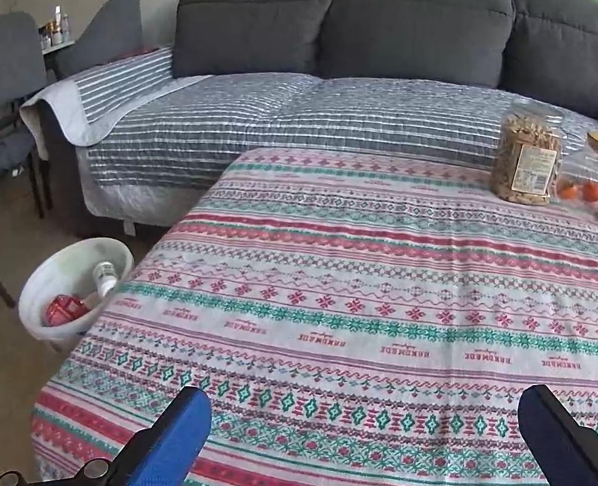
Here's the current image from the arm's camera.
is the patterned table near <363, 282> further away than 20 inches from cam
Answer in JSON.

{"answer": false}

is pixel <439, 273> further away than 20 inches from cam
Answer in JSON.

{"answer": false}

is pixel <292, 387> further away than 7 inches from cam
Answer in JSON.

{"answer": true}

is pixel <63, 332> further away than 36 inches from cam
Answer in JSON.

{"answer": false}

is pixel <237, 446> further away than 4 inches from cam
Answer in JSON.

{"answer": true}

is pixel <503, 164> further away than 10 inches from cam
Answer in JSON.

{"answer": true}

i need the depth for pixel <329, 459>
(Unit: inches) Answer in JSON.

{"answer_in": 8.4}

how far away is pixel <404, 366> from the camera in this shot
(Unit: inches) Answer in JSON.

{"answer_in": 10.9}

